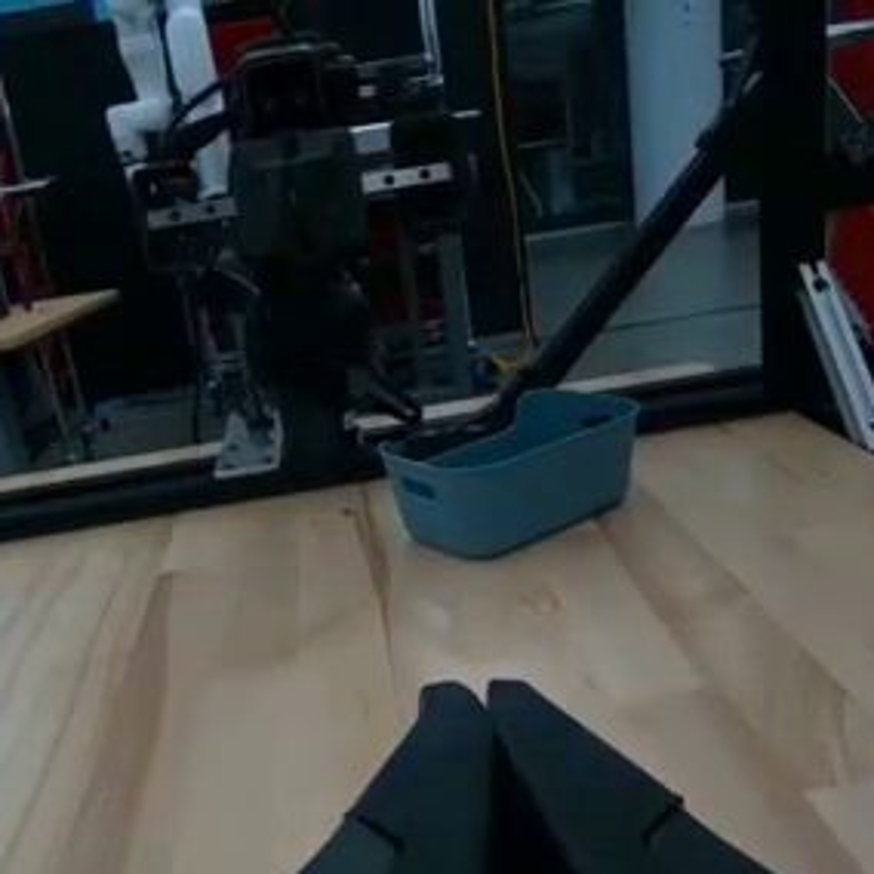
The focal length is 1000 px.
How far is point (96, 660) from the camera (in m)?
0.546
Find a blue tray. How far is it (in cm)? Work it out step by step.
Position in the image: (524, 481)
Endpoints: (401, 515), (635, 430)
Size in pixels = sqrt((635 - 401)**2 + (515 - 430)**2) = 249 px
Real size ~ 15.5 cm
Depth = focal length * real size / size in pixels = 1000 * 15.5 / 249 = 62.2 cm
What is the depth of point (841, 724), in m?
0.391
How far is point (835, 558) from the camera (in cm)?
52.4
